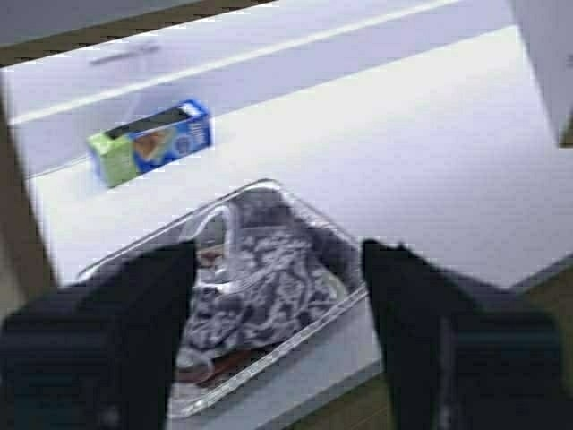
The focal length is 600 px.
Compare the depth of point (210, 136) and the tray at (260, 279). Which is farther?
Of point (210, 136) and the tray at (260, 279), the one sitting further away is point (210, 136).
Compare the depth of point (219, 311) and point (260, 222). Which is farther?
Of point (219, 311) and point (260, 222), the one sitting further away is point (260, 222).
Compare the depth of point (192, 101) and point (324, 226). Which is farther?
Of point (192, 101) and point (324, 226), the one sitting further away is point (192, 101).
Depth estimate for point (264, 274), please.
Looking through the camera, point (264, 274) is about 664 millimetres away.
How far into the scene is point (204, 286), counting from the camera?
The distance between the camera and point (204, 286) comes out to 661 millimetres.
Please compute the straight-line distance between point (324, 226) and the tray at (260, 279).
From point (324, 226) to the tray at (260, 279) it is 111 millimetres.
